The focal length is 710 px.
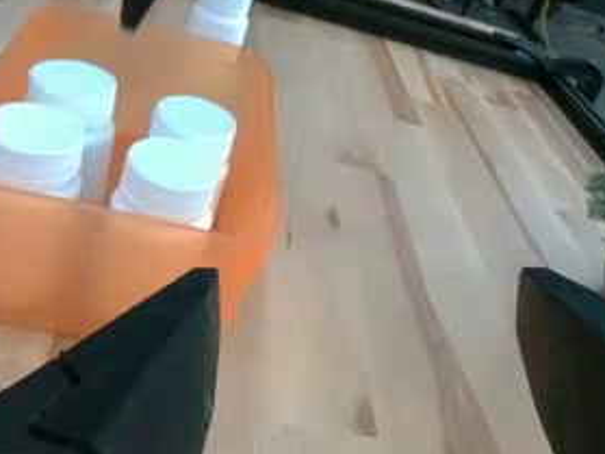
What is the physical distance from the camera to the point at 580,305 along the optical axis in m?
0.088

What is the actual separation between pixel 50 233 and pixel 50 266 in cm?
1.5

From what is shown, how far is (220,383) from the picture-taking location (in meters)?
0.289

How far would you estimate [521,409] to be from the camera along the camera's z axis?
33.1cm

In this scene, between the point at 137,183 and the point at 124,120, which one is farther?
the point at 124,120

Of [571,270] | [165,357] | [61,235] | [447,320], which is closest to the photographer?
[165,357]

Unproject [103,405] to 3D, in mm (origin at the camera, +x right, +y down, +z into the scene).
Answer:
(-19, 17, 67)

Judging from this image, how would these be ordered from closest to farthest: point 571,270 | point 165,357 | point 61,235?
point 165,357 < point 61,235 < point 571,270

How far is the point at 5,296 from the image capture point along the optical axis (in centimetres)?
26.6

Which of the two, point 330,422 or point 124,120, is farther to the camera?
point 124,120

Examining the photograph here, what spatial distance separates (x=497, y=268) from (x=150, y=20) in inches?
13.93

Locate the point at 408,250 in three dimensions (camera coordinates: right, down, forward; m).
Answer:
(0.062, 0.013, 0.412)

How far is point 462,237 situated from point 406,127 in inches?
5.75

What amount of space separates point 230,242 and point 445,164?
1.002ft

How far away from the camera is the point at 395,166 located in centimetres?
49.9

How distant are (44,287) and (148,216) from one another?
0.046 m

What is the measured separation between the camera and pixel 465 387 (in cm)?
33.1

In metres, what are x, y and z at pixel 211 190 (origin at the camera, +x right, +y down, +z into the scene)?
(-0.035, -0.015, 0.272)

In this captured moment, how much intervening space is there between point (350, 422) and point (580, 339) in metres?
0.219

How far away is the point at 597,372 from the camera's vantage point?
81 mm

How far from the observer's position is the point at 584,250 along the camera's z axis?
1.573 feet

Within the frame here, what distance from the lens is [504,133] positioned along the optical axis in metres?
0.614
